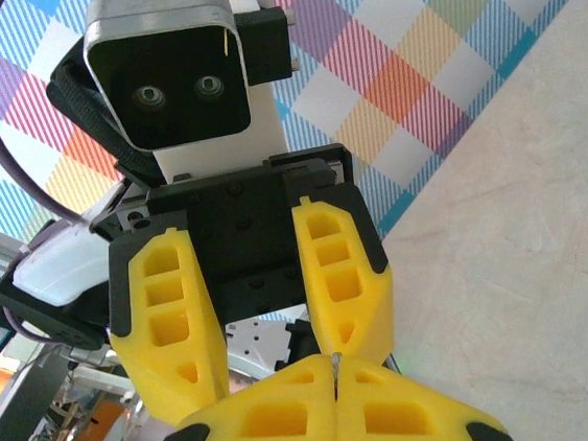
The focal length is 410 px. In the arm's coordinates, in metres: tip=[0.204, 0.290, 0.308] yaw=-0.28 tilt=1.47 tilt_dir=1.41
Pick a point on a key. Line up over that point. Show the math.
Key: pixel (335, 365)
Spot straight below the gripper: below the picture
Error right in the picture: about 0.007 m
Error up in the picture: about -0.002 m
Picture right, in the arm's axes = (cos(yaw), sin(yaw)) = (cos(-0.28), sin(-0.28)) = (0.961, -0.276)
Picture up, in the arm's axes = (-sin(yaw), cos(yaw)) = (0.276, 0.961)
Move = error right * picture right + error up * picture up = 0.007 * (0.961, -0.276) + (-0.002) * (0.276, 0.961) = (0.006, -0.004) m
Target = tip + move = (0.204, 0.290) + (0.006, -0.004) = (0.210, 0.286) m
Length of the move = sqrt(0.006^2 + (-0.004)^2) = 0.007 m
Lined up to begin with (within 0.02 m)? 0.007 < 0.02, so yes
